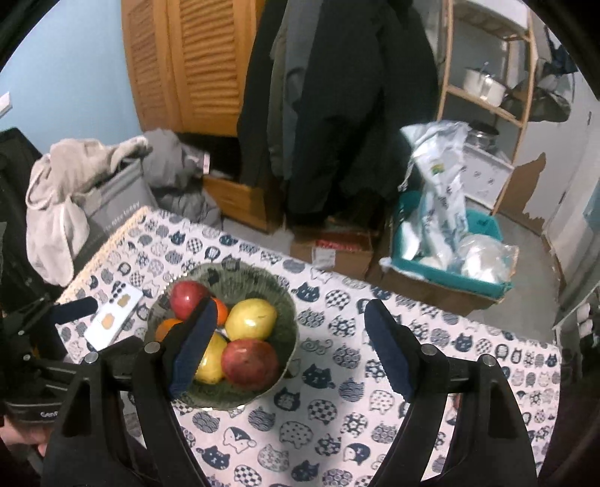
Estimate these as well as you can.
Query: How far off is pixel (351, 409) from whoever took this picture, in cm?
Result: approximately 24.8 cm
Query: Compared with pixel (360, 103), is pixel (224, 131) closer to the camera?
Result: no
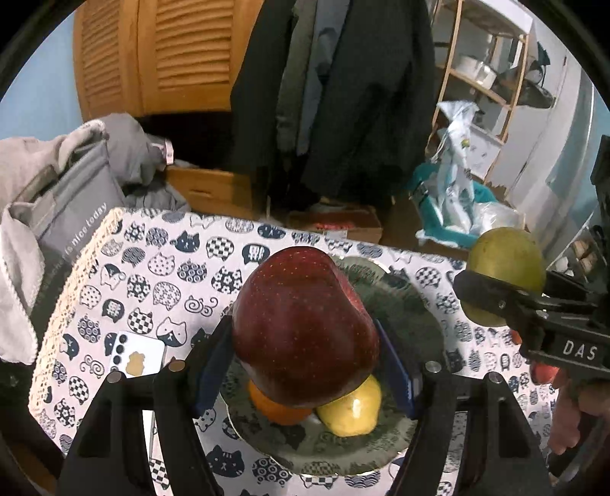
Query: How far off is pixel (124, 149) from whoever took this picture, in cm?
Result: approximately 42.7 cm
Query: Compared with pixel (214, 289), is pixel (181, 200) closer to the camera?
Result: no
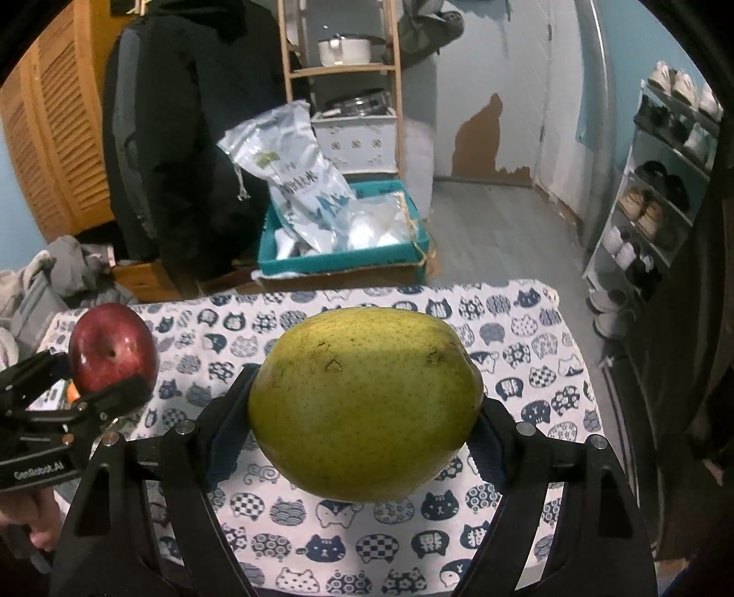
Query: How far off is pixel (265, 186) from whoever took this picture, in cm?
Result: approximately 63.6 cm
Query: Compared with pixel (275, 121), is pixel (465, 329) closer to the camera?
Result: yes
